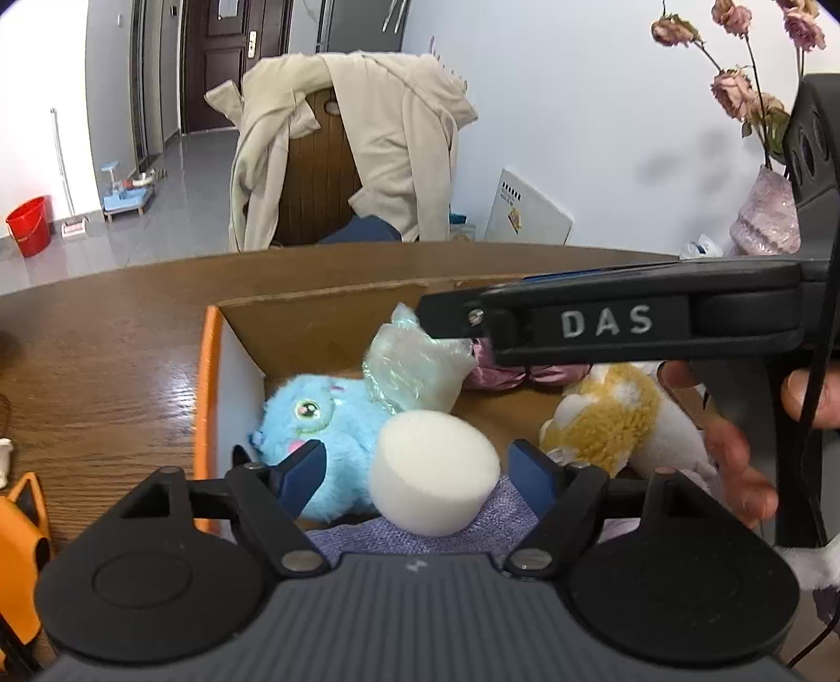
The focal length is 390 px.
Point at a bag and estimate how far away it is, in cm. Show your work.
Pixel: (415, 368)
Edge pixels: (371, 343), (458, 393)
Apparent size = √((458 − 371)² + (393 − 343)²) = 100 px
Physical size ≈ 5.6 cm
Depth = focal length × physical size ÷ apparent size = 390 × 5.6 ÷ 100 = 21.8 cm
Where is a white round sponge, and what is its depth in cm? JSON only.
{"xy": [433, 472], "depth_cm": 16.4}
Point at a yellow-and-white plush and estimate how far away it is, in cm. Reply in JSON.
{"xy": [615, 415], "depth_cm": 20.7}
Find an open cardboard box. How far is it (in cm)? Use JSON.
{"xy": [208, 394], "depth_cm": 15.4}
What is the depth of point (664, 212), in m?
0.688
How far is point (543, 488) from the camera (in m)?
0.107
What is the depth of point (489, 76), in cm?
121.7
